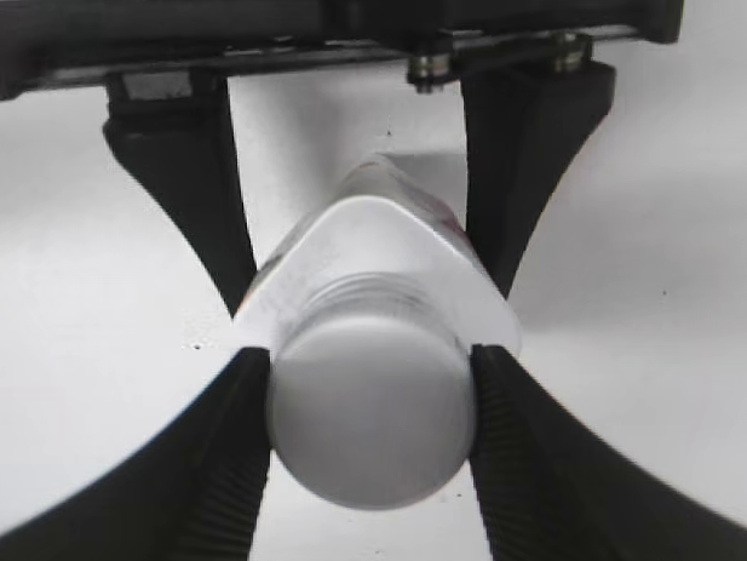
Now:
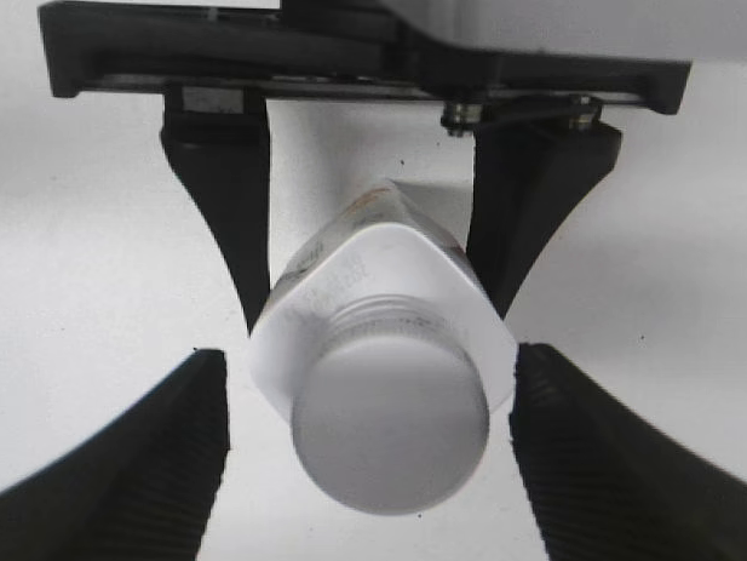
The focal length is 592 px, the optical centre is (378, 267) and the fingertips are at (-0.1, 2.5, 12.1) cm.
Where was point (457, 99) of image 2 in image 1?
[420, 52]
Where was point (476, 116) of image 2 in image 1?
[444, 68]
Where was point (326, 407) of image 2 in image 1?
[298, 400]
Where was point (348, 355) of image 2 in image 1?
[316, 343]
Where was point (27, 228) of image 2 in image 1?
[14, 243]
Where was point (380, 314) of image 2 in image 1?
[351, 294]
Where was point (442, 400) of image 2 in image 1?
[422, 383]
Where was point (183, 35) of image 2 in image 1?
[112, 15]
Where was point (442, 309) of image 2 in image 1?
[424, 284]
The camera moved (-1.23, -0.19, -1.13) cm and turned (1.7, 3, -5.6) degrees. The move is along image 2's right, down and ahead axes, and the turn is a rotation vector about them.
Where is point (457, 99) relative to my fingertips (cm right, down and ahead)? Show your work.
In image 1: (420, 52)
Lens distortion: small
With the camera's turn undone = (420, 52) rotated by (-1.7, -3, 5.6) degrees = (408, 76)
Shift in x = 408 − 457 = -49 px
Pixels from centre = 408 − 378 = 30 px
Depth = (focal length × move right − pixels from centre × move ahead) ÷ shift = (592 × (-1.23) − 30 × (-1.13)) ÷ (-49) = (-728.16 − (-33.9)) ÷ (-49) = -694.26 ÷ (-49) = 14.2 cm
Right of the camera = (x − centre x) × depth ÷ focal length = (457 − 378) × 14.2 ÷ 592 = 1.9 cm
Down from the camera = (y − centre y) × depth ÷ focal length = (99 − 267) × 14.2 ÷ 592 = -4.0 cm
From the fingertips = (right, down, depth) − fingertips = (1.9, -4.0, 14.2) − (-0.1, 2.5, 12.1) = (2.0, -6.5, 2.1) cm
Between the fingers? no
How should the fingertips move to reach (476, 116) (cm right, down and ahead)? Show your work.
In image 1: (444, 68)
Lens distortion: small
With the camera's turn undone = (444, 68) rotated by (-1.7, -3, 5.6) degrees = (430, 94)
Shift in x = 430 − 476 = -46 px
Pixels from centre = 430 − 378 = 52 px
Depth = (focal length × move right − pixels from centre × move ahead) ÷ shift = (592 × (-1.23) − 52 × (-1.13)) ÷ (-46) = (-728.16 − (-58.76)) ÷ (-46) = -669.4 ÷ (-46) = 14.6 cm
Right of the camera = (x − centre x) × depth ÷ focal length = (476 − 378) × 14.6 ÷ 592 = 2.4 cm
Down from the camera = (y − centre y) × depth ÷ focal length = (116 − 267) × 14.6 ÷ 592 = -3.7 cm
From the fingertips = (right, down, depth) − fingertips = (2.4, -3.7, 14.6) − (-0.1, 2.5, 12.1) = (2.5, -6.2, 2.5) cm
Between the fingers? no
